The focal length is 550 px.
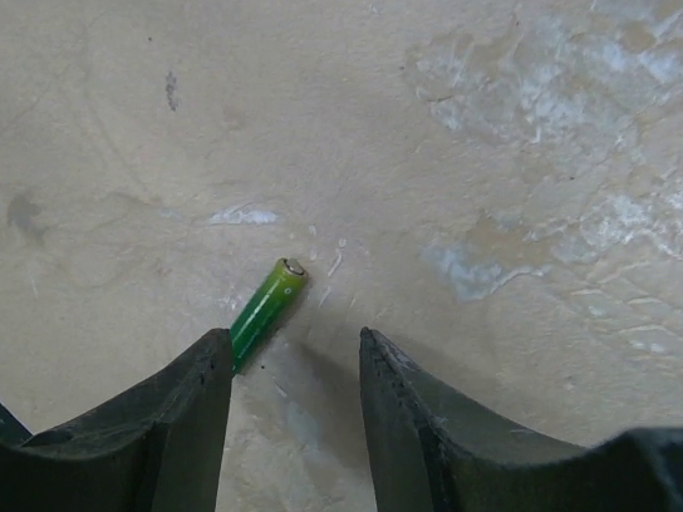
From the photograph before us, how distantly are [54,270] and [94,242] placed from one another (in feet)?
0.070

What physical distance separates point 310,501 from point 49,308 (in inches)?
4.65

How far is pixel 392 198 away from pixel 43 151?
13.3cm

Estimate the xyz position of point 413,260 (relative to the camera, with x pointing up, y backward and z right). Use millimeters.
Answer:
(-1, -160, 20)

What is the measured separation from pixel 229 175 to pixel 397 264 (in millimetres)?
61

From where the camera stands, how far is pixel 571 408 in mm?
150

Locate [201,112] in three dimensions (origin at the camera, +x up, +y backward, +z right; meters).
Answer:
(0.048, -0.176, -0.046)

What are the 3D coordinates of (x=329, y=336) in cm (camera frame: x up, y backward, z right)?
(-2.5, -16.7, -0.4)

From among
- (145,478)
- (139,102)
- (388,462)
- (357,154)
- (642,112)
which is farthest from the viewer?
(139,102)

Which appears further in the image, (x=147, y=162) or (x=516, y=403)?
(x=147, y=162)

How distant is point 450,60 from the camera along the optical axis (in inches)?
6.09

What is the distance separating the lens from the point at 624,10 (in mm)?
143

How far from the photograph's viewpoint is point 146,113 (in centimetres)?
18.2

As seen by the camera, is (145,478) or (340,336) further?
(340,336)

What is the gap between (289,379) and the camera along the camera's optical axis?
171 millimetres

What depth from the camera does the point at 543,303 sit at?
15.1 centimetres

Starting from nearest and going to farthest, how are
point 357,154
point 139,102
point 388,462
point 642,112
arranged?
point 388,462 → point 642,112 → point 357,154 → point 139,102

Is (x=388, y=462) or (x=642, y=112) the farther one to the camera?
(x=642, y=112)

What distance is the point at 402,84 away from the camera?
15.8cm

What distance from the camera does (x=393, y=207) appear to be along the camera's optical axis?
160mm

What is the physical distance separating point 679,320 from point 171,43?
0.171m

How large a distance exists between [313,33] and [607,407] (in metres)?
0.134

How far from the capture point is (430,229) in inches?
6.21
